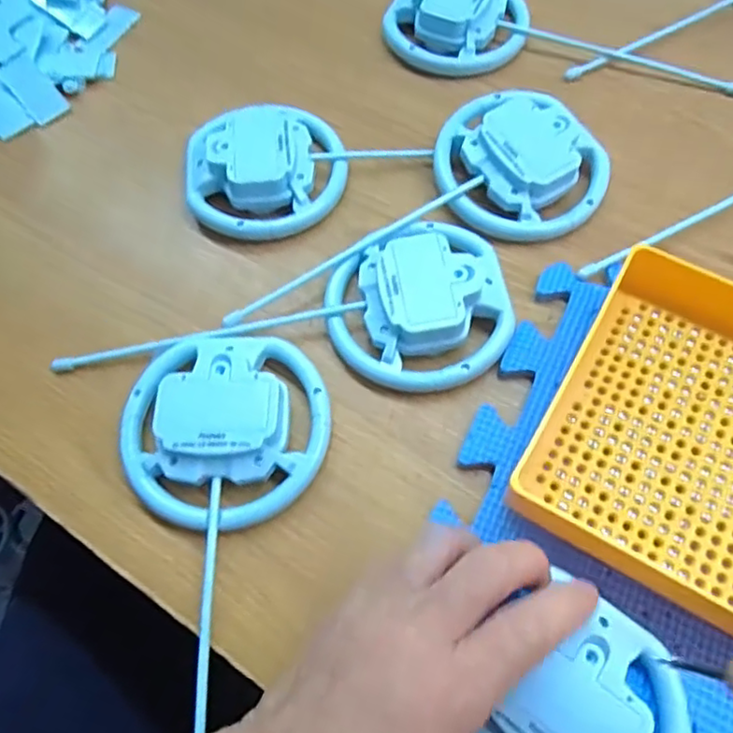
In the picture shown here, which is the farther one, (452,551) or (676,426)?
(676,426)

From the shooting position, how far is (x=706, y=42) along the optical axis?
1.455ft

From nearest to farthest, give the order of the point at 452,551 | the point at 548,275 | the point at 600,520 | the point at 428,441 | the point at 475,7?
the point at 452,551
the point at 600,520
the point at 428,441
the point at 548,275
the point at 475,7

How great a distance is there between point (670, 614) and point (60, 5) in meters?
0.570

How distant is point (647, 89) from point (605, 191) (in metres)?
0.104

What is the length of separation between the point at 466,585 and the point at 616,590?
0.098 metres

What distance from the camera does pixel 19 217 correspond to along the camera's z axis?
42.8 cm

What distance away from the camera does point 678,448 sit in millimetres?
289

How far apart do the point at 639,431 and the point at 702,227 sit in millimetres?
153

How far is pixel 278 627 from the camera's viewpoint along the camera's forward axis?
28.0 cm

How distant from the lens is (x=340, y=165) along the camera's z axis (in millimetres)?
391

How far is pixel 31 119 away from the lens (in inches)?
17.02

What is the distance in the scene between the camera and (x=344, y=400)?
32.9 cm

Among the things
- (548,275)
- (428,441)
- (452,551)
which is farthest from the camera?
(548,275)

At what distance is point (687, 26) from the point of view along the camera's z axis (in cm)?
45.2

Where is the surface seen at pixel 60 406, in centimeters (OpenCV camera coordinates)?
(-16.8, 2.2, 33.7)

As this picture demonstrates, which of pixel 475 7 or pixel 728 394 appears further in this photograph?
pixel 475 7

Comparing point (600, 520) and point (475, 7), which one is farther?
point (475, 7)

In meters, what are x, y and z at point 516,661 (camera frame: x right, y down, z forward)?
(0.050, 0.099, 0.205)

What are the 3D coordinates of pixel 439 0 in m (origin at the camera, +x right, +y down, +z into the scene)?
(0.052, -0.257, 0.431)

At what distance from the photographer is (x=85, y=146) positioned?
43.6 cm

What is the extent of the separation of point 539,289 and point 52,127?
1.172 feet

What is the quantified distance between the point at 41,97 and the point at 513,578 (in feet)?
1.466
